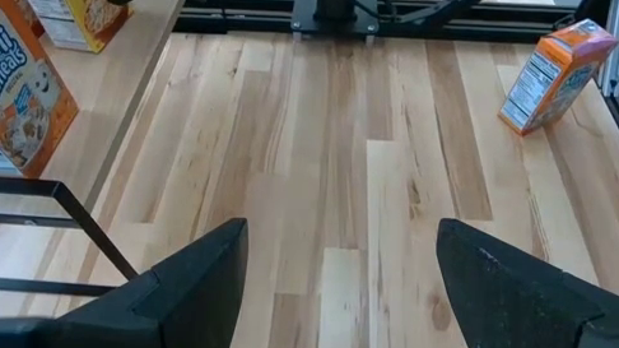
distance from the surface at (233, 7) to the surface at (410, 52) is roughly 11.1 inches
The image puts the surface at (410, 52) at a depth of 23.4 inches.
Looking through the camera, the surface at (71, 12) is about 12.8 inches away.
